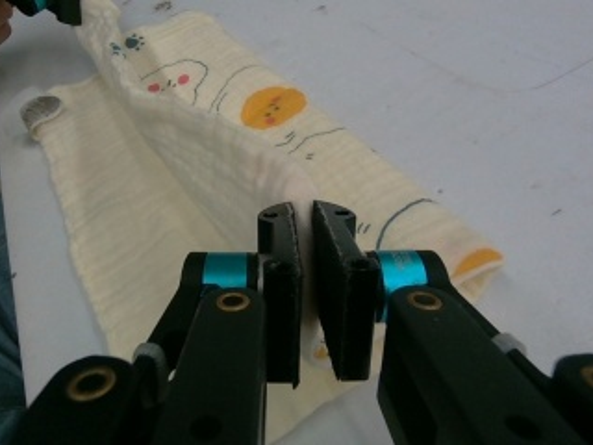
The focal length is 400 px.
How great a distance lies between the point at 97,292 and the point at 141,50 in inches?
8.51

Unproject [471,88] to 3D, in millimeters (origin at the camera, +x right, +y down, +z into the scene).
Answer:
(93, -72, 224)

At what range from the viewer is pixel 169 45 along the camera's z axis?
313mm

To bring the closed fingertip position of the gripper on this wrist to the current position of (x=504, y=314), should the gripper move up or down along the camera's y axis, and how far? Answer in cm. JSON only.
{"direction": "down", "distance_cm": 2.6}

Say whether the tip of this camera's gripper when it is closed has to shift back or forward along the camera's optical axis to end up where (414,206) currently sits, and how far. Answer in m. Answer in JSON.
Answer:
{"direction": "forward", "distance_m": 0.070}

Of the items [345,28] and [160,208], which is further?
[345,28]

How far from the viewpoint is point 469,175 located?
0.189 m

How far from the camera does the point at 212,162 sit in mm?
179

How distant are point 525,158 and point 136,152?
207 millimetres

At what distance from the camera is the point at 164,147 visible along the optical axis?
0.674 feet

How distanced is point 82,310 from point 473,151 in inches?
7.76

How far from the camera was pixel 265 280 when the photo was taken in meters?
0.077

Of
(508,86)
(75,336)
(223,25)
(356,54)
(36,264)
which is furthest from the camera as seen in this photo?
(223,25)

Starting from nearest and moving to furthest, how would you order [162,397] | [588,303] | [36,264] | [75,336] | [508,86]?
[162,397] → [588,303] → [75,336] → [36,264] → [508,86]

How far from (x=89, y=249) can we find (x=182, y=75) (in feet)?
0.490

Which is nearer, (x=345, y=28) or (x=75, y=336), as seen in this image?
(x=75, y=336)

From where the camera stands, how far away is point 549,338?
0.466 feet

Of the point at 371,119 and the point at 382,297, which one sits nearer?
the point at 382,297

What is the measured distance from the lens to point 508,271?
158 mm

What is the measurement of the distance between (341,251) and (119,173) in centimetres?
19.0

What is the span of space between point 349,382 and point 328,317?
0.214 ft

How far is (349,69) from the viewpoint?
25.3 cm

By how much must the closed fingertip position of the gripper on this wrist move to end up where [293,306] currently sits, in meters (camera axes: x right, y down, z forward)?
(0.001, 0.010, -0.036)

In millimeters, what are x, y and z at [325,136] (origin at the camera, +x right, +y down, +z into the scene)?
(15, -47, 220)

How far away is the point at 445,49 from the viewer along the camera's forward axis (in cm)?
24.9

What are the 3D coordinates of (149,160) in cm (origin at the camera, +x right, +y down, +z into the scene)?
(-8.8, -3.7, 23.3)

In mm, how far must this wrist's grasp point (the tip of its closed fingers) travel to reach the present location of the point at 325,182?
92
